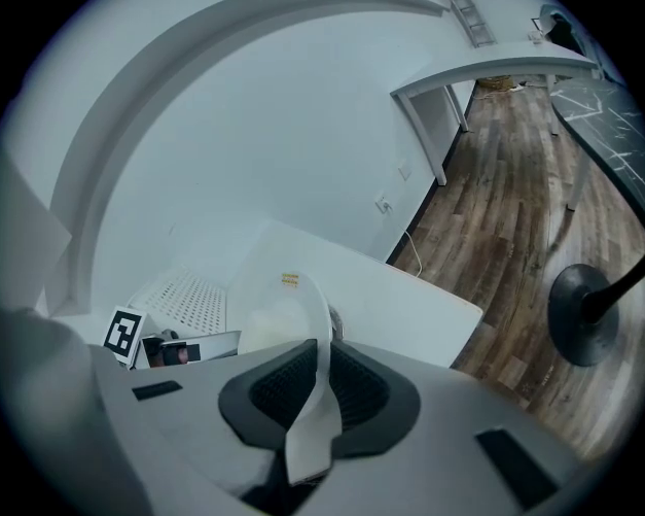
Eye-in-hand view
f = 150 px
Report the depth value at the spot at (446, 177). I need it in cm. 93.0
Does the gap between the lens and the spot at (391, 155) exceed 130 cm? No.
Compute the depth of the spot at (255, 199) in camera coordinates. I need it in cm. 50.4
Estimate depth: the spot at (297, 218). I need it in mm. 595
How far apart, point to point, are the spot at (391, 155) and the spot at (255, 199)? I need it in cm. 71.6
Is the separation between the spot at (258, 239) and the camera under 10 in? No.
